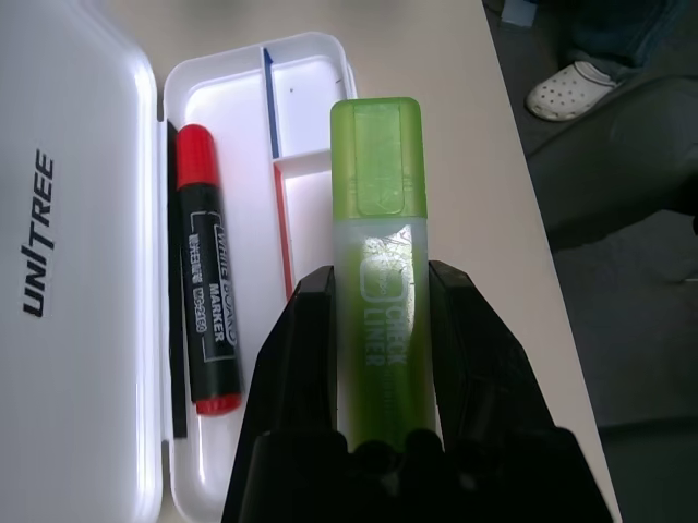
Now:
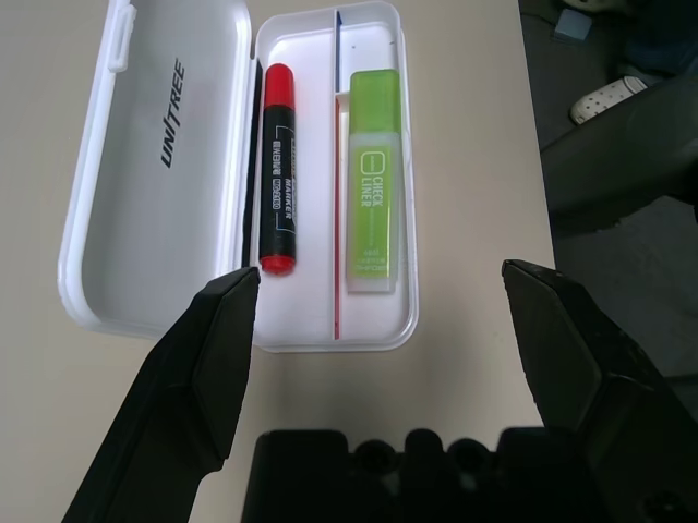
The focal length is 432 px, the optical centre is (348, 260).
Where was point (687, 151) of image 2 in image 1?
[682, 163]
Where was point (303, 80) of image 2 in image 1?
[228, 142]
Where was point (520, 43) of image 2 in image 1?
[496, 70]
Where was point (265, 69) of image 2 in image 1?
[177, 132]
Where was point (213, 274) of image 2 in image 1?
[133, 435]
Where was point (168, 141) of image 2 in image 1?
[34, 277]
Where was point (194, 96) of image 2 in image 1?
[75, 192]
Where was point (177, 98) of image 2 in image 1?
[44, 209]
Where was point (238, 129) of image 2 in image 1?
[150, 219]
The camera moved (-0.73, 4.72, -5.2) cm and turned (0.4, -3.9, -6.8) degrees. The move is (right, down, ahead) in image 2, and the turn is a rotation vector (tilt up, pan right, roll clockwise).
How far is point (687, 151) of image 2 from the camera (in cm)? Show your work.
In image 1: (682, 163)
Lens distortion: small
Corrected for the turn = (682, 163) rotated by (-0.4, 3.9, 6.8) degrees = (741, 205)
Shift in x = 741 - 687 = 54 px
Pixels from centre = 741 - 348 = 393 px
Depth = (focal length * move right - pixels from centre * move ahead) / shift = (432 * (-0.73) - 393 * (-5.2)) / 54 = (-315.36 - (-2043.6)) / 54 = 1728.24 / 54 = 32.0 cm
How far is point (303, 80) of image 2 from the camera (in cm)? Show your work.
In image 1: (228, 142)
Lens distortion: small
Corrected for the turn = (228, 142) rotated by (-0.4, 3.9, 6.8) degrees = (274, 136)
Shift in y = 136 - 80 = 56 px
Pixels from centre = 136 - 260 = -124 px
Depth = (focal length * move down - pixels from centre * move ahead) / shift = (432 * 4.72 - (-124) * (-5.2)) / 56 = (2039.04 - 644.8) / 56 = 1394.24 / 56 = 24.9 cm
